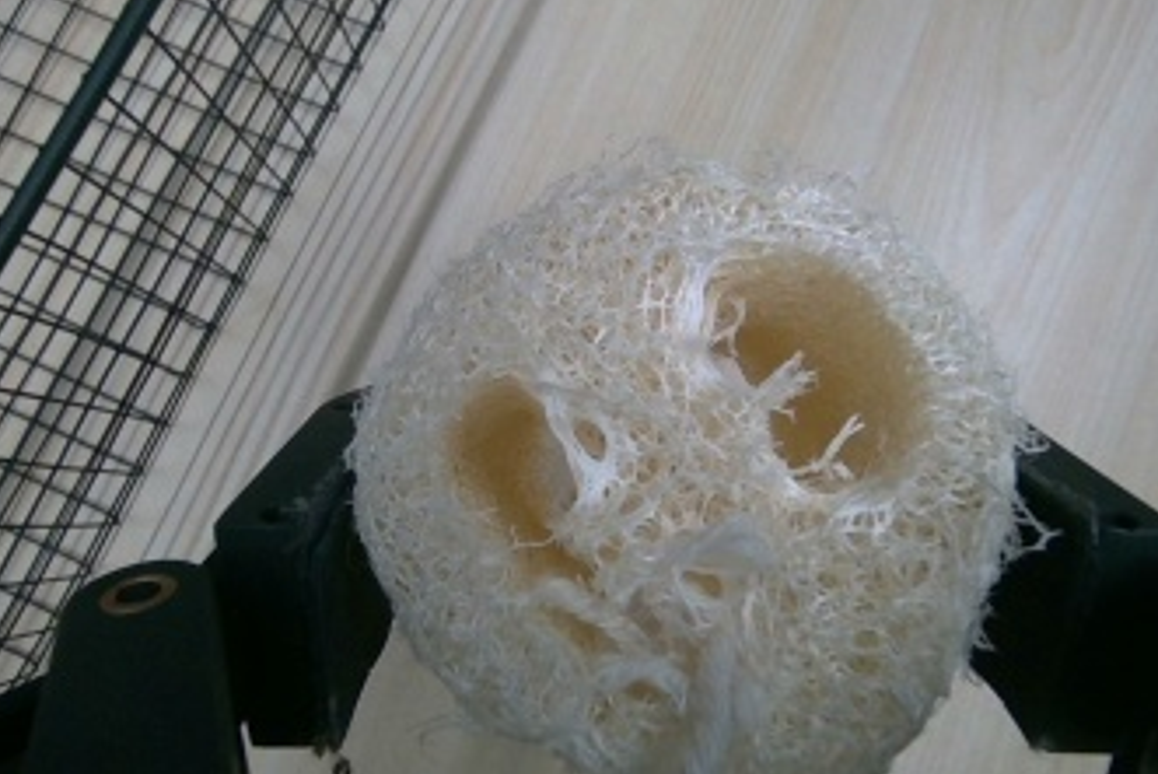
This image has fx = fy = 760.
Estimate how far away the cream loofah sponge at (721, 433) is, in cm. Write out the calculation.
Real span ≈ 5.6 cm
Edge pixels: (539, 742), (853, 212)
Span in pixels = √((853 − 539)² + (742 − 212)²) = 616 px
Depth = focal length × real span ÷ span in pixels = 760 × 5.6 ÷ 616 = 6.9 cm
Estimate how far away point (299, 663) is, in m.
0.071
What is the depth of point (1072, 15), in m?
0.215
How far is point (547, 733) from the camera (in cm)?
6.4
